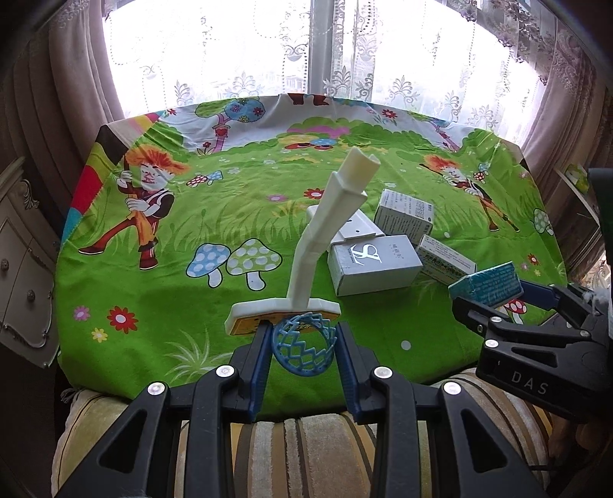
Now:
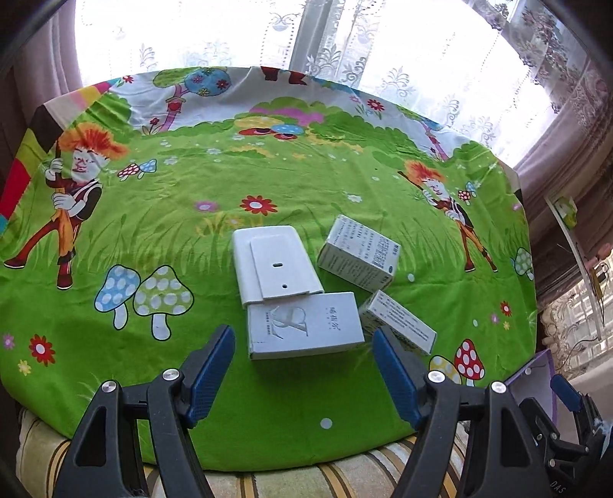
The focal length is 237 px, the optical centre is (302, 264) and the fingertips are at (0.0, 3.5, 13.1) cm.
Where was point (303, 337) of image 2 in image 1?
[378, 263]
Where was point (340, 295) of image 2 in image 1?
[397, 237]
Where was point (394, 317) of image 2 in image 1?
[440, 251]
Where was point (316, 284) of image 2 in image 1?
[379, 230]
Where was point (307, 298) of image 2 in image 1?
[375, 239]
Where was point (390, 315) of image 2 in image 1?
[437, 250]
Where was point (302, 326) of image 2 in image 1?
[375, 256]
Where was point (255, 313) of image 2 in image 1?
[340, 250]
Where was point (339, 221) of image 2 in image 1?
[385, 192]
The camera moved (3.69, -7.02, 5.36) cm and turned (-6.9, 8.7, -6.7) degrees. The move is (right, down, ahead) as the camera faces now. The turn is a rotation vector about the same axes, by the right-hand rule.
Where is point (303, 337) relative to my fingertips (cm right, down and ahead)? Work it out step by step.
Same point in image 1: (378, 263)
Lens distortion: small
Without the rotation = (378, 263) rotated by (6.9, -8.7, 6.7) degrees = (341, 241)
Shift in y = 241 - 337 = -96 px
Pixels from centre = 241 - 264 = -23 px
Depth = (focal length * move down - pixels from centre * move ahead) / shift = (237 * (-7.02) - (-23) * 5.36) / (-96) = (-1663.74 - (-123.28)) / (-96) = -1540.46 / (-96) = 16.0 cm
Right of the camera ~ 0.1 cm
Down from the camera ~ 5.1 cm
From the fingertips = (right, down, depth) - fingertips = (0.1, 5.1, 16.0) - (0.0, 3.5, 13.1) = (0.1, 1.6, 2.9) cm
If I closed now, would that point be between the fingertips? no
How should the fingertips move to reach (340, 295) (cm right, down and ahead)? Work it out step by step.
Same point in image 1: (397, 237)
Lens distortion: small
Without the rotation = (397, 237) rotated by (6.9, -8.7, 6.7) degrees = (363, 219)
Shift in y = 219 - 295 = -76 px
Pixels from centre = 219 - 264 = -45 px
Depth = (focal length * move down - pixels from centre * move ahead) / shift = (237 * (-7.02) - (-45) * 5.36) / (-76) = (-1663.74 - (-241.2)) / (-76) = -1422.54 / (-76) = 18.7 cm
Right of the camera = (x - centre x) * depth / focal length = (340 - 302) * 18.7 / 237 = 3.0 cm
Down from the camera = (y - centre y) * depth / focal length = (295 - 264) * 18.7 / 237 = 2.4 cm
From the fingertips = (right, down, depth) - fingertips = (3.0, 2.4, 18.7) - (0.0, 3.5, 13.1) = (3.0, -1.1, 5.6) cm
If I closed now, would that point be between the fingertips? no
